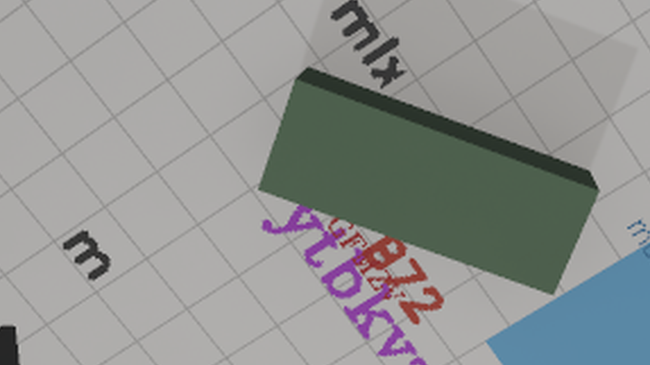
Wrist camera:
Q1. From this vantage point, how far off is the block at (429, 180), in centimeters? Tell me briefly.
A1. Somewhere near 15.6 centimeters.

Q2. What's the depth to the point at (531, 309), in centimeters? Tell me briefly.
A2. Around 17.5 centimeters.

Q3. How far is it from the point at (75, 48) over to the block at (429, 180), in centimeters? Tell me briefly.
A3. Looks like 7.7 centimeters.

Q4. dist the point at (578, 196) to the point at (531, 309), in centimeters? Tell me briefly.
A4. About 3.4 centimeters.

